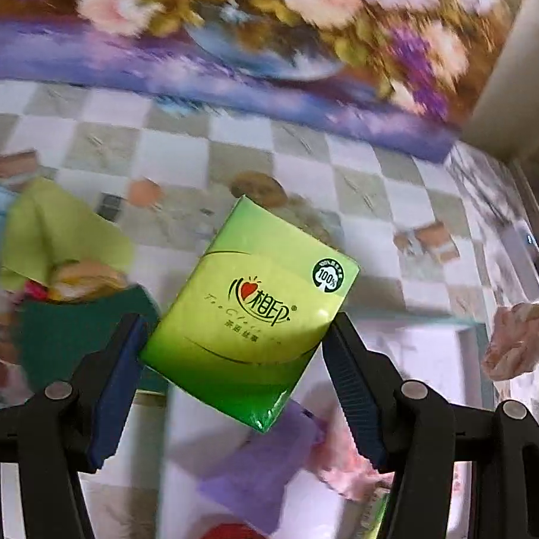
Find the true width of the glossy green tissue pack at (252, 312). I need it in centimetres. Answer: Just about 4.6 centimetres.
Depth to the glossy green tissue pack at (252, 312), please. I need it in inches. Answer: Looks like 4.3 inches.
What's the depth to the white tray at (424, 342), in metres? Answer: 0.302 metres.
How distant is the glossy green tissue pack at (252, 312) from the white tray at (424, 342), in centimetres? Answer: Roughly 27.6 centimetres.
